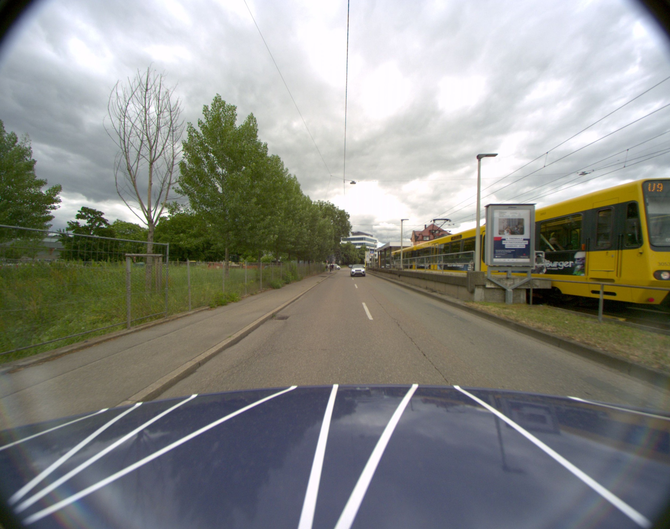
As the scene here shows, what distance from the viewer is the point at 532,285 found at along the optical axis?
299 inches

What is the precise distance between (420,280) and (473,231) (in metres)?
3.80

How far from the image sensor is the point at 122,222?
67894mm

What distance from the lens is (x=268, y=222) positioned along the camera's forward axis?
12.3 m

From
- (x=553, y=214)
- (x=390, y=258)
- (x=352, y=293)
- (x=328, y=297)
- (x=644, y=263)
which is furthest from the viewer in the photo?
(x=390, y=258)

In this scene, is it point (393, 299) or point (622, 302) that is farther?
point (393, 299)

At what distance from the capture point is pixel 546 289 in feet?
25.0

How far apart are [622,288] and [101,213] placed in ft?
216

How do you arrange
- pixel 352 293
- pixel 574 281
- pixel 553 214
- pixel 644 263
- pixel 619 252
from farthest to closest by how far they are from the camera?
pixel 352 293, pixel 553 214, pixel 574 281, pixel 619 252, pixel 644 263

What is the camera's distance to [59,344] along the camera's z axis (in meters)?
5.86

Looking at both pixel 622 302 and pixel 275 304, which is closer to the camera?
pixel 622 302

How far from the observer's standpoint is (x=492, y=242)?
7521 millimetres

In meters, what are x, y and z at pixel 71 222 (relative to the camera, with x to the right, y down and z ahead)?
(-48.33, -8.13, 42.88)

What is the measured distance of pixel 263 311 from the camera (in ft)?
27.5

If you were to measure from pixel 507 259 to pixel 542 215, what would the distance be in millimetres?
2495

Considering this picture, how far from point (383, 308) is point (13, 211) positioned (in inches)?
895

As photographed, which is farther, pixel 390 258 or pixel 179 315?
pixel 390 258

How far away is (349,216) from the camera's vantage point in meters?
63.8

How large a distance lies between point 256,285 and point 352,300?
226 inches

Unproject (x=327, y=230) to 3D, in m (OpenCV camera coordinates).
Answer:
(-1.26, -5.57, 35.65)

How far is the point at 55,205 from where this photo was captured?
16.2m

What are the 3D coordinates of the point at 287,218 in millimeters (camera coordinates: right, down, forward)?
(-3707, -3699, 17978)

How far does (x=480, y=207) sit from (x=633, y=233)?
341 cm
